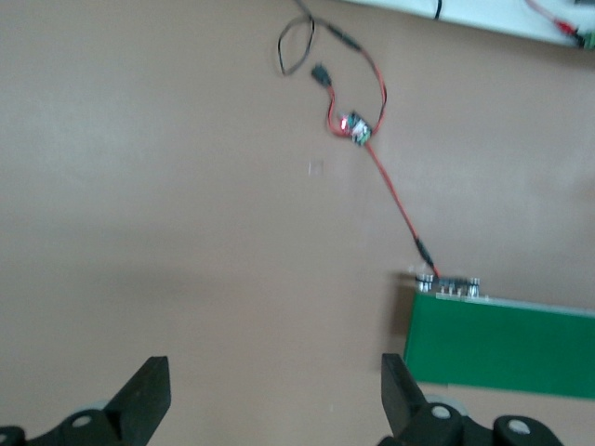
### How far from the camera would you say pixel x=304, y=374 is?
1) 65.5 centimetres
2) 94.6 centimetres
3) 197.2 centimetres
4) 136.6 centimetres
1

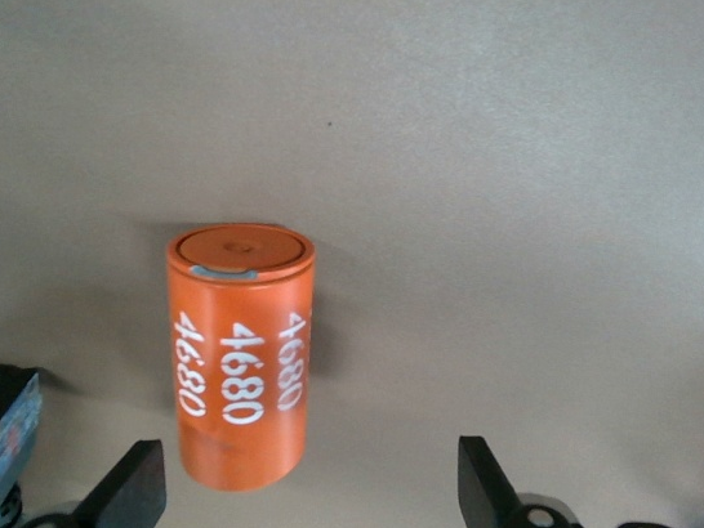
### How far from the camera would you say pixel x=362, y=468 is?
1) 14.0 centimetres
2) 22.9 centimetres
2

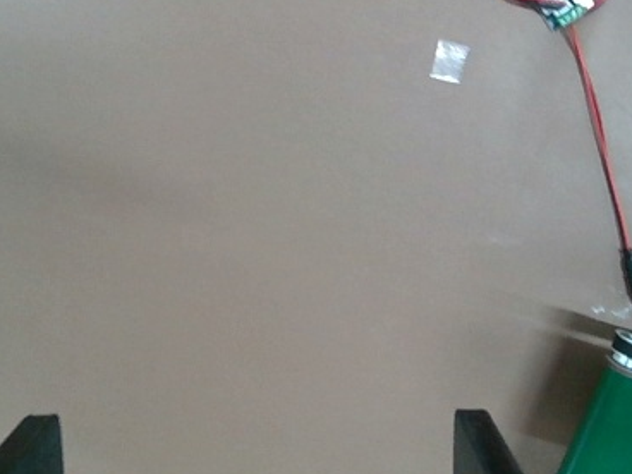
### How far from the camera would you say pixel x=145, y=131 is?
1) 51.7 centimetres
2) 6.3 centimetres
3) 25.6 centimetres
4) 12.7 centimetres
1

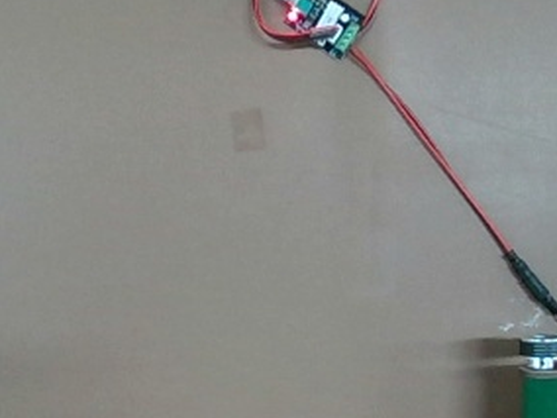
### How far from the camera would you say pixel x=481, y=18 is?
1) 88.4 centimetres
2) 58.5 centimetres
2

